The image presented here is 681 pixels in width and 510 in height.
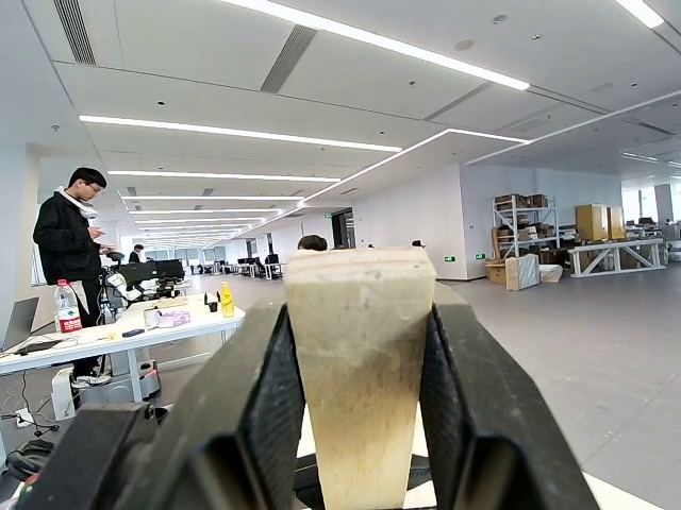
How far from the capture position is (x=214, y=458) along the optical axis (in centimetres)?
5.3

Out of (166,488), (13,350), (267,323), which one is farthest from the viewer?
(13,350)

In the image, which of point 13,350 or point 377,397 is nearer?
point 377,397

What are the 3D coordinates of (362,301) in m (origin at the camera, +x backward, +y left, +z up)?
(-0.073, -0.002, -0.007)

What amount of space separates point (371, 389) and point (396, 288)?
0.091 ft

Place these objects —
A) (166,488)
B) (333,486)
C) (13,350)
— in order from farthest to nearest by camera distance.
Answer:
1. (13,350)
2. (333,486)
3. (166,488)

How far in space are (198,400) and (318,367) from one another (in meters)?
0.028

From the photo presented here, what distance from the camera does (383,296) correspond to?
0.239 ft

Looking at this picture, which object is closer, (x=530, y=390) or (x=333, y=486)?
(x=530, y=390)

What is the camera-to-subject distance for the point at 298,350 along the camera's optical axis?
3.00 inches

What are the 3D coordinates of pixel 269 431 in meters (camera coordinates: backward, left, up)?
(-0.062, 0.016, -0.031)

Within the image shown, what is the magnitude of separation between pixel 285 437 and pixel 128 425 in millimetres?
53

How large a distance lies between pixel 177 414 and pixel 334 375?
0.035m

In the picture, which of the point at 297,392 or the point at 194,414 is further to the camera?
the point at 297,392

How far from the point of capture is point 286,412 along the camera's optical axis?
69 mm

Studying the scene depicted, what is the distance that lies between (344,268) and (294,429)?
0.038 meters

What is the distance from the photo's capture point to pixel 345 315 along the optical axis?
7.3 centimetres

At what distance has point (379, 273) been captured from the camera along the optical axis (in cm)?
7.2

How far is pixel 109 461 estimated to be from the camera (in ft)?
0.266

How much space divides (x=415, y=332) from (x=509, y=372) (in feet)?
0.073

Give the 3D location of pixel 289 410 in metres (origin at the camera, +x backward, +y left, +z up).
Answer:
(-0.071, 0.014, -0.031)

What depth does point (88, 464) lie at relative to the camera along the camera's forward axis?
0.080 metres

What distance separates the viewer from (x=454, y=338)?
0.212ft
